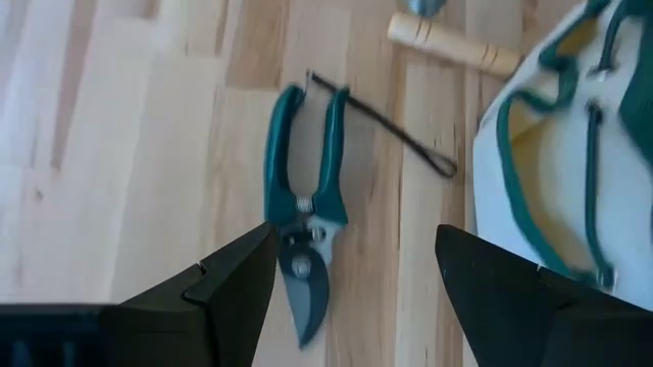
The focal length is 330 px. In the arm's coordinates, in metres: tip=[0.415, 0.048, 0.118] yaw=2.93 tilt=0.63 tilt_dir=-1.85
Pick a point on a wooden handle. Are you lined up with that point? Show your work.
Wooden handle: at (415, 32)
Where the gripper would land, going straight down: (337, 261)
Gap right in the image ≈ 0.054 m
Gap up in the image ≈ 0.156 m
Image right, in the arm's axes = (cos(yaw), sin(yaw)) = (cos(2.93), sin(2.93)) = (-0.978, 0.210)
Image up, in the arm's axes = (-sin(yaw), cos(yaw)) = (-0.210, -0.978)
Move = gap right × image right + gap up × image up = 0.054 × (-0.978, 0.210) + 0.156 × (-0.210, -0.978) = (-0.086, -0.141) m
Goal = tip + move = (0.415, 0.048) + (-0.086, -0.141) = (0.329, -0.093) m
Distance to move = √((-0.086)² + (-0.141)²) = 0.165 m
Lined up (within 0.02 m)? 0.165 ≥ 0.02, so no
